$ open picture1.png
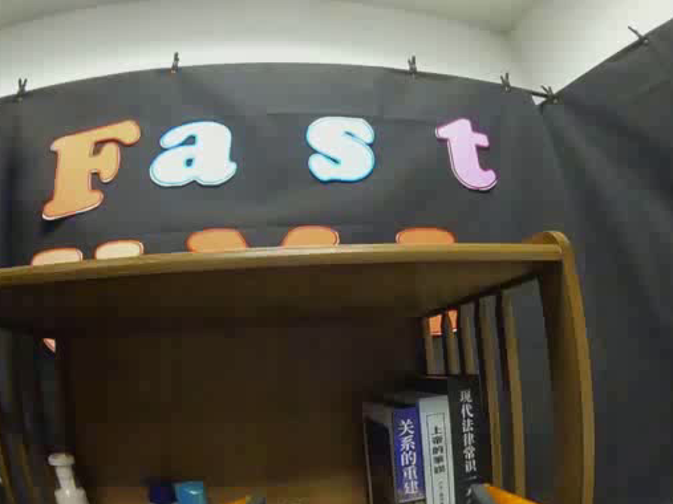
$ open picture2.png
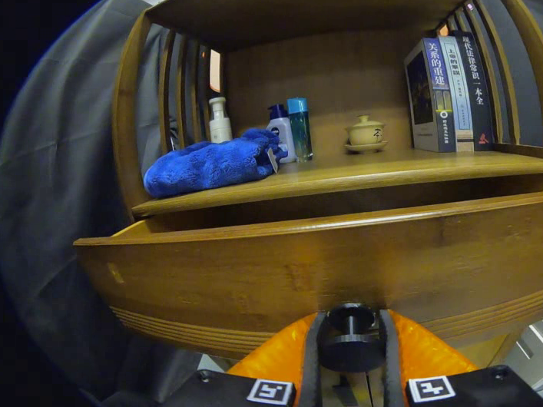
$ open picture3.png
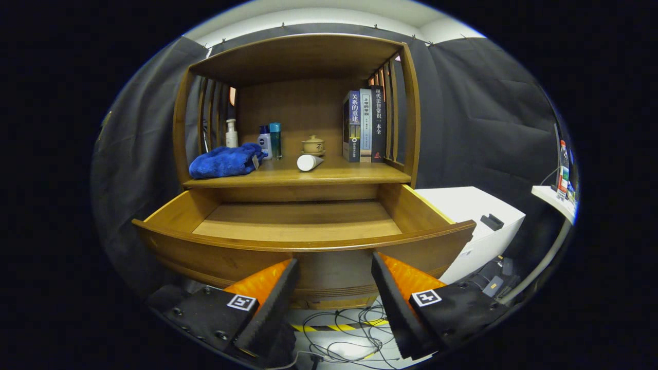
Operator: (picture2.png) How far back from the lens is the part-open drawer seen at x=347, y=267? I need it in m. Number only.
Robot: 0.13
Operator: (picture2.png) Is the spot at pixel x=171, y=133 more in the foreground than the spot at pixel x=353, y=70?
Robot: yep
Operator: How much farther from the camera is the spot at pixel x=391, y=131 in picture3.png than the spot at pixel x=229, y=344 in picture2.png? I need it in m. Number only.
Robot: 0.25
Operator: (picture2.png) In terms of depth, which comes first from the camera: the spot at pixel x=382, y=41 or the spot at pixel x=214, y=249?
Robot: spot at pixel x=214, y=249
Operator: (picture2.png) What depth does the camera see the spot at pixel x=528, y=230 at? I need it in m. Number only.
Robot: 0.09
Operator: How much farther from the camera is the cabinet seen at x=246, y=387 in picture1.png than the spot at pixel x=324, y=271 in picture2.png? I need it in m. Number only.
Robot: 0.49
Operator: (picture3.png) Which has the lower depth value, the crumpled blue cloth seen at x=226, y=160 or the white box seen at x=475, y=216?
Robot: crumpled blue cloth
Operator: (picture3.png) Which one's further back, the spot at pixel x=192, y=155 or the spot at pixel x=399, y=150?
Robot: spot at pixel x=192, y=155
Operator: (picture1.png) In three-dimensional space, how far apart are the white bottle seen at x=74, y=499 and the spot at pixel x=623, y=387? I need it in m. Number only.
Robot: 1.57
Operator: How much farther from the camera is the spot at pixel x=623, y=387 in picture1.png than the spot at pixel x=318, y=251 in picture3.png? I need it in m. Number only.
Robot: 1.06
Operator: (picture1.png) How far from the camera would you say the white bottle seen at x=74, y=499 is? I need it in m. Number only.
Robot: 0.42
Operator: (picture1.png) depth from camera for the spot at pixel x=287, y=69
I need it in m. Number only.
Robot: 1.60
